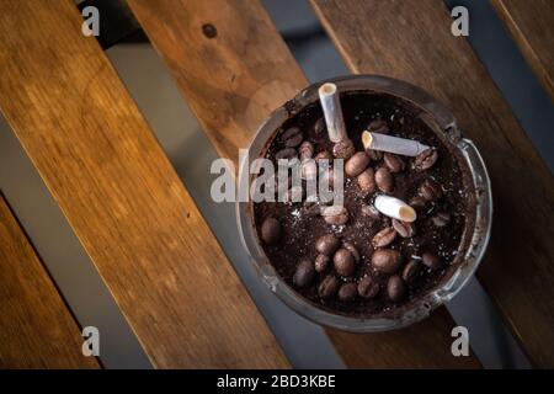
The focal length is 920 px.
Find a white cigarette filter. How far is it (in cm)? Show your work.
Location: (392, 144)
Edge pixels: (362, 138), (427, 148)
Size in pixels = √((427 - 362)² + (148 - 138)²) = 66 px
Actual size ≈ 2.5 cm
Distance = focal length × actual size / size in pixels = 920 × 2.5 / 66 = 34.8 cm
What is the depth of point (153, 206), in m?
0.407
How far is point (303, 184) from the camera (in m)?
0.363
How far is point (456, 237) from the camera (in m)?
0.362
